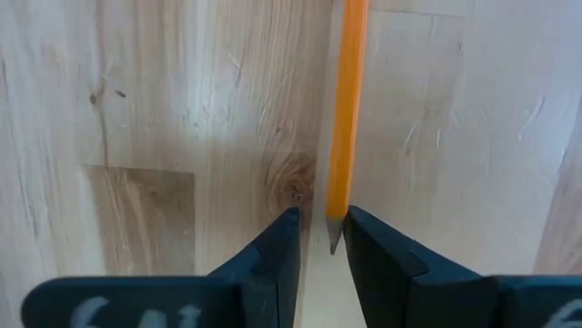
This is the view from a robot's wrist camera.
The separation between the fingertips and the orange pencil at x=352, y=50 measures 5.9 centimeters.
